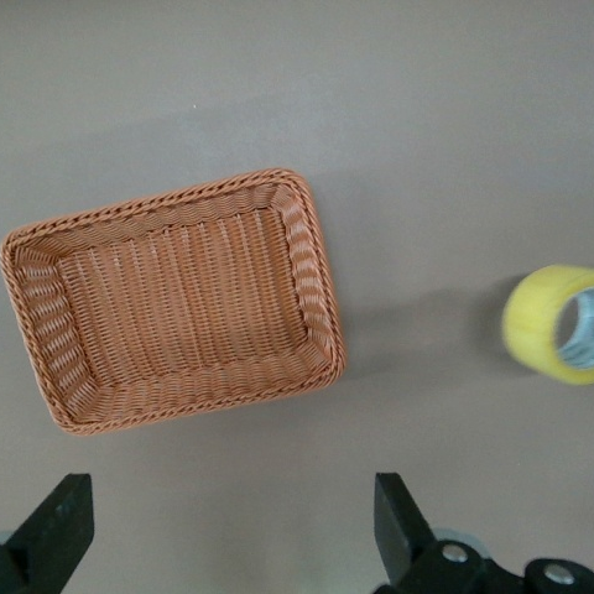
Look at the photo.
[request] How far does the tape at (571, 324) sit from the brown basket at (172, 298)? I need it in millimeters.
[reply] approx. 485 mm
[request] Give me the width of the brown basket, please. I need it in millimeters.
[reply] approx. 242 mm
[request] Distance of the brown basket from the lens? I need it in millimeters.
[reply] approx. 579 mm
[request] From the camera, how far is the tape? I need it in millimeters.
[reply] approx. 580 mm
